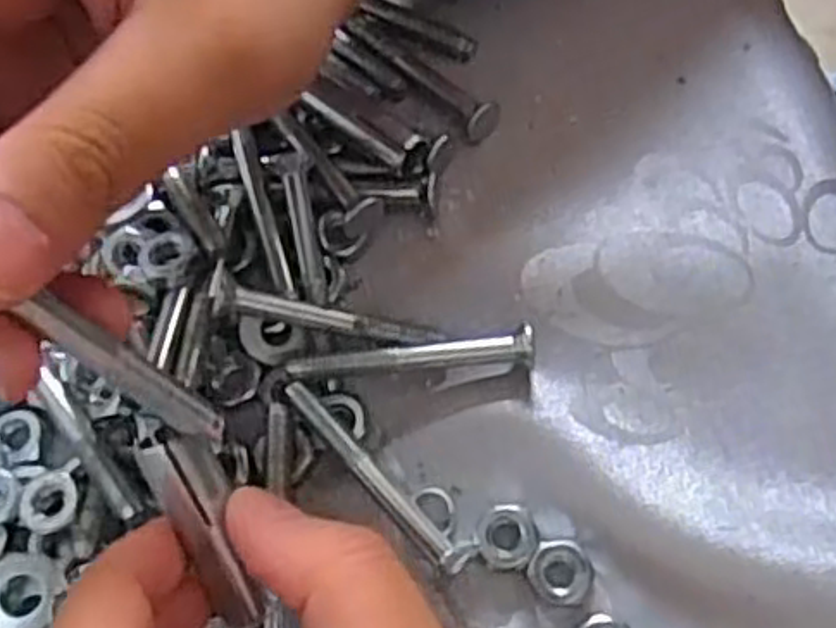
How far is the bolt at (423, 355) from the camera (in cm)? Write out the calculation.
Edges: (288, 378), (533, 344)
True span ≈ 5.7 cm
Span in the image = sqrt((533 - 288)^2 + (378 - 344)^2) = 247 px
Focal length ≈ 1000 px
Depth = focal length * true span / span in the image = 1000 * 5.7 / 247 = 23.1 cm
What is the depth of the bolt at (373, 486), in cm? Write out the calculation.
Edges: (283, 391), (463, 567)
True span ≈ 5.5 cm
Span in the image = sqrt((463 - 283)^2 + (567 - 391)^2) = 252 px
Depth = focal length * true span / span in the image = 1000 * 5.5 / 252 = 21.8 cm
